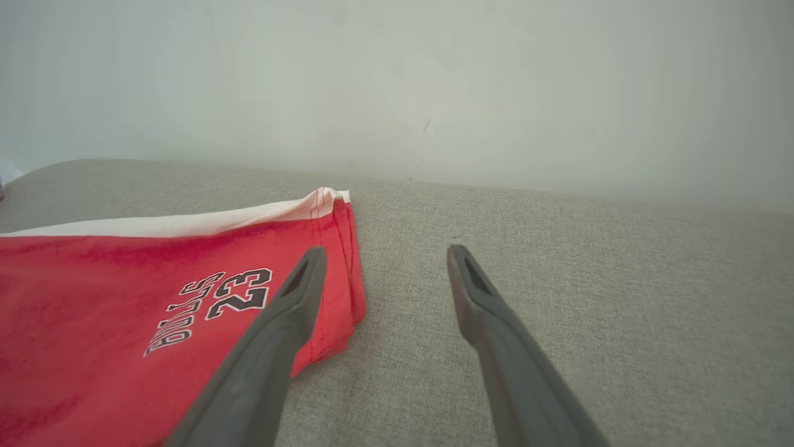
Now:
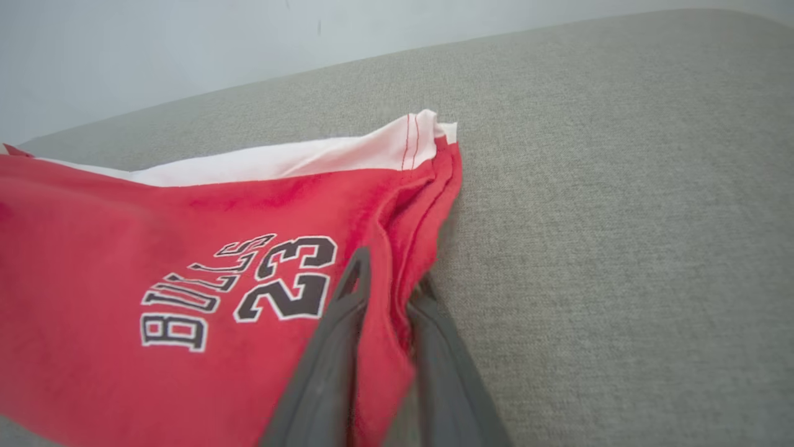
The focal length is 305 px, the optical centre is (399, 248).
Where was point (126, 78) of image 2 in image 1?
[218, 118]
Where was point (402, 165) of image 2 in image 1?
moved
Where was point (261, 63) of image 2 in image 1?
[367, 137]
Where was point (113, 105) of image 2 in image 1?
[199, 139]
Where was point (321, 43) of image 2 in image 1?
[442, 131]
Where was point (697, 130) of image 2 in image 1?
out of view
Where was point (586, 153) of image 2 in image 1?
out of view
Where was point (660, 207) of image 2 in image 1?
out of view
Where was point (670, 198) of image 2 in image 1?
out of view
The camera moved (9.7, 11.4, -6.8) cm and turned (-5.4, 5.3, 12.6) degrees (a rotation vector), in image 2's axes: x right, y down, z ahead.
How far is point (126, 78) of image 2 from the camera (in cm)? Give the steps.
Same point in image 1: (218, 118)
Lens distortion: too large to triangulate
Depth by eye ≈ 48.7 cm
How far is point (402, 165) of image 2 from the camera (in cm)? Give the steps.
Same point in image 1: it moved, so can't triangulate
Depth by eye ≈ 14.8 cm
